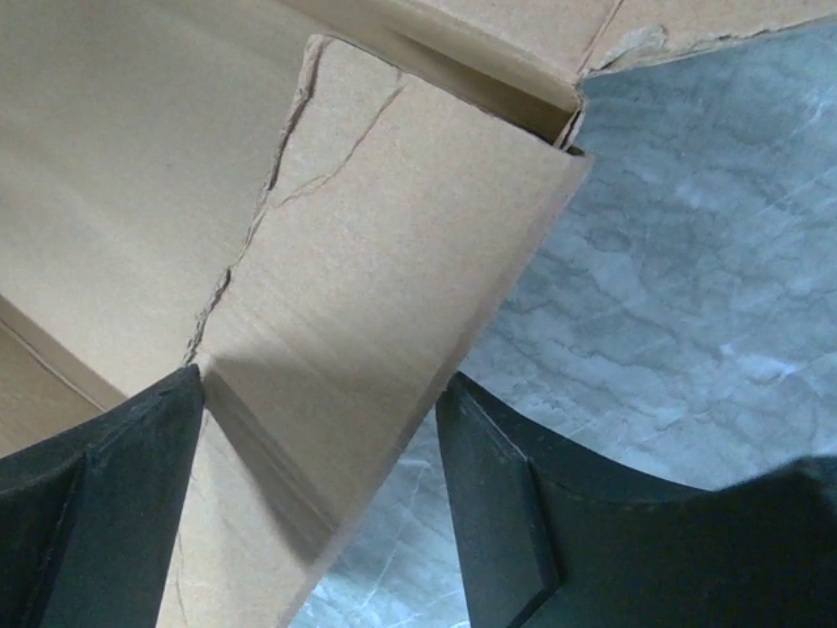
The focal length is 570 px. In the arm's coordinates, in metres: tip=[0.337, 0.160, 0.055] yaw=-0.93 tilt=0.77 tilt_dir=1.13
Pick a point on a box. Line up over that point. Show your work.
Box: at (47, 242)
Going straight down, the gripper lands at: (319, 382)
Gap right in the picture ~ -0.143 m
Gap up in the picture ~ 0.028 m
Picture right, in the arm's axes = (cos(yaw), sin(yaw)) = (cos(-0.93), sin(-0.93)) = (0.598, -0.802)
Picture up, in the arm's axes = (-sin(yaw), cos(yaw)) = (0.802, 0.598)
Move = gap right * picture right + gap up * picture up = -0.143 * (0.598, -0.802) + 0.028 * (0.802, 0.598) = (-0.063, 0.131) m
Goal = tip + move = (0.337, 0.160) + (-0.063, 0.131) = (0.274, 0.291) m
Distance to move = sqrt((-0.063)**2 + 0.131**2) = 0.145 m
Lined up to begin with (within 0.02 m)? 0.145 >= 0.02, so no
